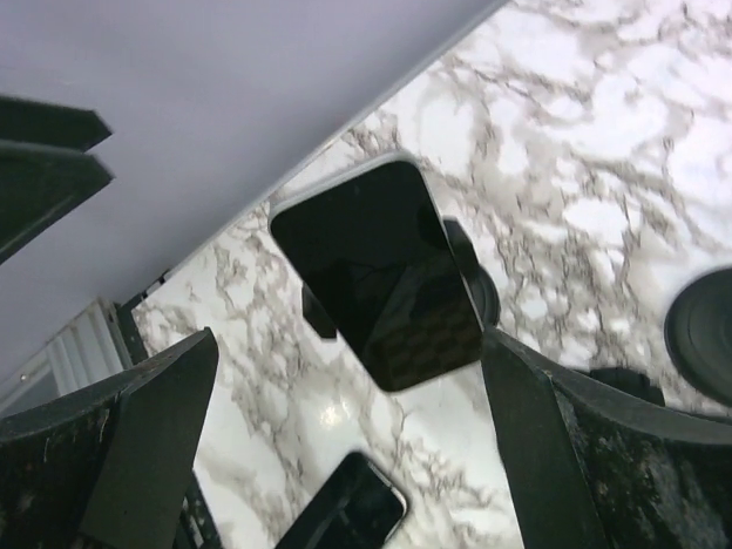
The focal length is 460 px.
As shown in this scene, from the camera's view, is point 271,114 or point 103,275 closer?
point 271,114

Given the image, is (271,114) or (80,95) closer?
(80,95)

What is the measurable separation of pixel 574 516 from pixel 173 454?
0.304ft

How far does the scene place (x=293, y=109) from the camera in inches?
21.06

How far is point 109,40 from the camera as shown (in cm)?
38.4

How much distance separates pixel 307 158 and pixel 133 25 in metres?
0.230

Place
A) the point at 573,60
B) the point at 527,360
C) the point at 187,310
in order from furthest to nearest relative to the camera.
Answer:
the point at 187,310 → the point at 573,60 → the point at 527,360

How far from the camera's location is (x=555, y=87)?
0.470 metres

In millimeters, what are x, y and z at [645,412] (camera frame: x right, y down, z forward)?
(49, 24, 79)

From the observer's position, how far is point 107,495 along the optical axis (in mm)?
86

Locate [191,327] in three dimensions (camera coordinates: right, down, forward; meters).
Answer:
(-0.197, 0.060, 0.520)

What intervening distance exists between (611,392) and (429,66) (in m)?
0.519

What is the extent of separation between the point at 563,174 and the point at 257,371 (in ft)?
1.178

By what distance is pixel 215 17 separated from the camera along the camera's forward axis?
16.45 inches

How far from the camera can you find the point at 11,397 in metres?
0.576

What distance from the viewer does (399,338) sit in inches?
9.78

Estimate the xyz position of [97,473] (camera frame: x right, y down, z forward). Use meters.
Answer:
(-0.050, 0.037, 0.084)

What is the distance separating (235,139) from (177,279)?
181mm

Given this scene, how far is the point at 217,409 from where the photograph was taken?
1.554 feet

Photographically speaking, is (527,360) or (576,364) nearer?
(527,360)

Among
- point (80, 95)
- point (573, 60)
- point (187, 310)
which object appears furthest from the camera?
point (187, 310)

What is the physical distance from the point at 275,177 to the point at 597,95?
0.374m

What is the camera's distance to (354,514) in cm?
38.5
